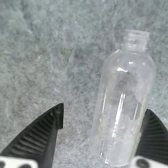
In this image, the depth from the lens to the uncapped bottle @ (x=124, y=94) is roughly 155 millimetres.
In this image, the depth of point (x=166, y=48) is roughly 157 millimetres.
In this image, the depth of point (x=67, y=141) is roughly 172 millimetres.
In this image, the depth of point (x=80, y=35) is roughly 138 millimetres.
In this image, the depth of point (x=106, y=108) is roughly 161 millimetres.
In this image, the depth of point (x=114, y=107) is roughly 159 millimetres.
